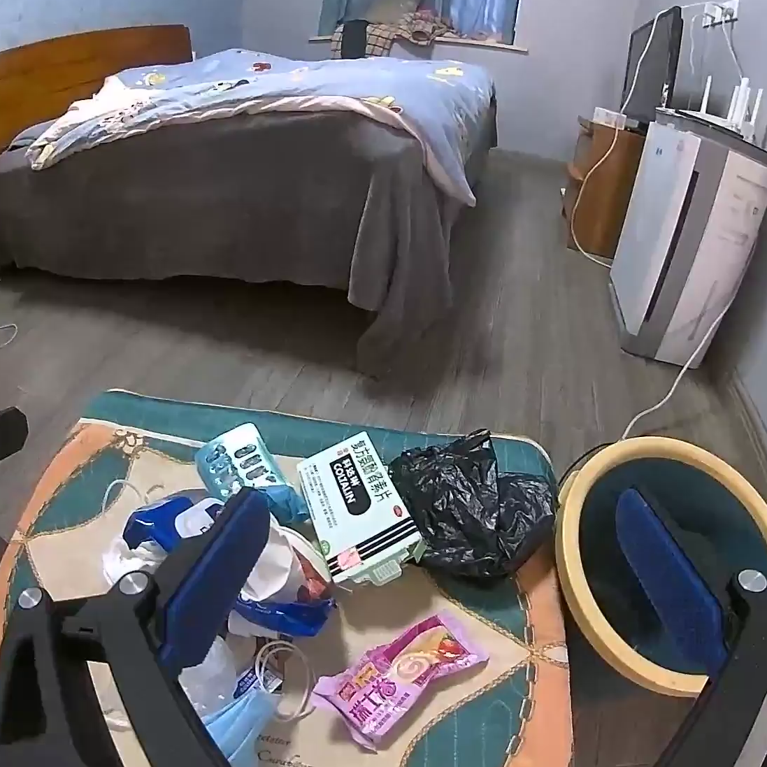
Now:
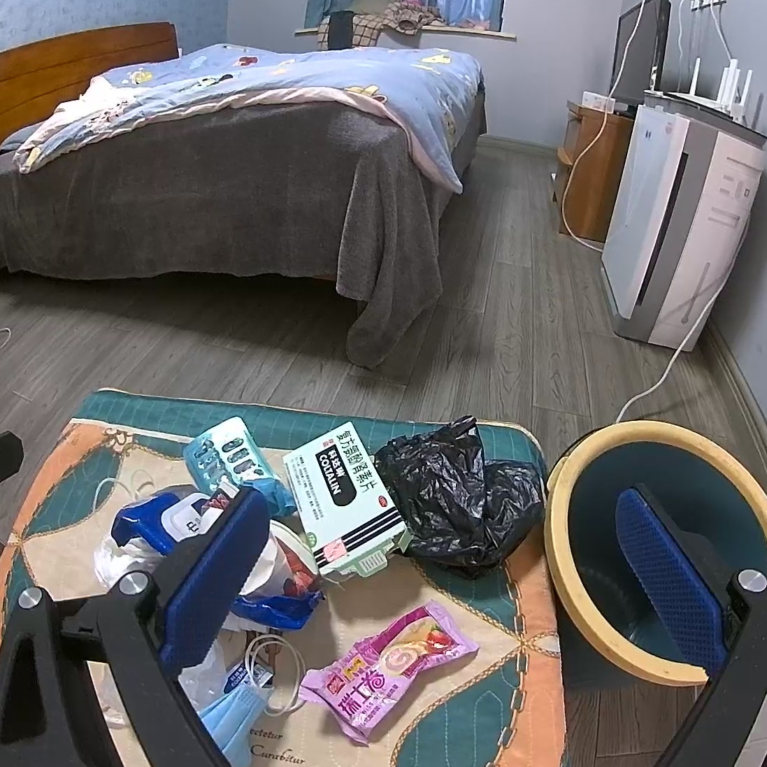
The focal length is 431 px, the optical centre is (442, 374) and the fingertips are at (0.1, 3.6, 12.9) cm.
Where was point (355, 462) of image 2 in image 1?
[370, 472]
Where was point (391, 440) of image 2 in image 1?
[406, 451]
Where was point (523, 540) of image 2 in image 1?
[534, 551]
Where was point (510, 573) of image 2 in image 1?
[521, 584]
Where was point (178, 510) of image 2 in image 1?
[192, 514]
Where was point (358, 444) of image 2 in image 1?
[373, 454]
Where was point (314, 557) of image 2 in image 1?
[327, 565]
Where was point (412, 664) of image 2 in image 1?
[424, 672]
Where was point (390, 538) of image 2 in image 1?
[405, 548]
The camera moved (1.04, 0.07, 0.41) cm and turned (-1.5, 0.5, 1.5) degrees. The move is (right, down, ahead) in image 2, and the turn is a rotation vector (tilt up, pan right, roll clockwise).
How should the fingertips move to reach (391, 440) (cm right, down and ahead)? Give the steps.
Same point in image 1: (406, 451)
Lens distortion: small
Without the rotation = (406, 451) rotated by (1.5, -0.5, -1.5) degrees = (404, 440)
Shift in x = 404 − 391 = 13 px
Pixels from centre = 404 − 442 = -38 px
Depth = (focal length × move right − pixels from centre × move ahead) / shift = (431 × 1.04 − (-38) × 0.41) / 13 = (448.24 − (-15.58)) / 13 = 463.82 / 13 = 35.7 cm
Right of the camera ≈ -4.3 cm
Down from the camera ≈ 5.6 cm
From the fingertips = (right, down, depth) − fingertips = (-4.3, 5.6, 35.7) − (0.1, 3.6, 12.9) = (-4.4, 2.0, 22.8) cm
Between the fingers? no
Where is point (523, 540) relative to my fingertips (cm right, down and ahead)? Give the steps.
Same point in image 1: (534, 551)
Lens distortion: too large to triangulate
Depth ≈ 29.9 cm
Right of the camera ≈ 6.0 cm
Down from the camera ≈ 12.3 cm
From the fingertips = (right, down, depth) − fingertips = (6.0, 12.3, 29.9) − (0.1, 3.6, 12.9) = (5.9, 8.7, 17.0) cm
Between the fingers? no
